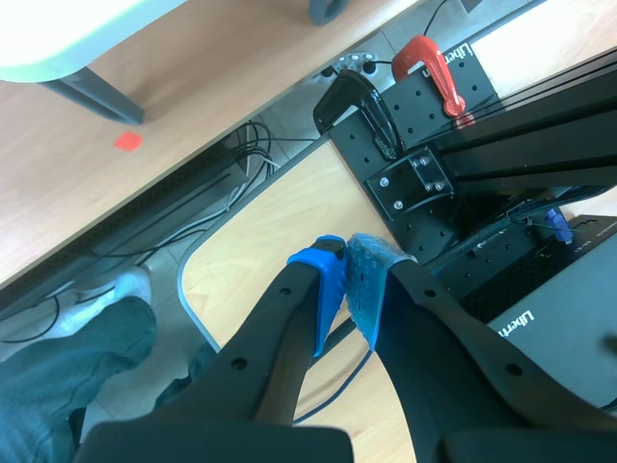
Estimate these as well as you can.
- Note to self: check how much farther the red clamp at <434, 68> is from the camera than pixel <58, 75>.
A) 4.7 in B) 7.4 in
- B
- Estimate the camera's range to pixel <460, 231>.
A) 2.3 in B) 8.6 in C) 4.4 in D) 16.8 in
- D
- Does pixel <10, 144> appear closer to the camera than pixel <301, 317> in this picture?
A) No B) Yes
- A
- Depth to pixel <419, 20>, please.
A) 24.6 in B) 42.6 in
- B
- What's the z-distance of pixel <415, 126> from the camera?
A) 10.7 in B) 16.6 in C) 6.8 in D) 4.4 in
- B
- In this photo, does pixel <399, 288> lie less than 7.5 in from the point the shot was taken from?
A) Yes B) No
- A
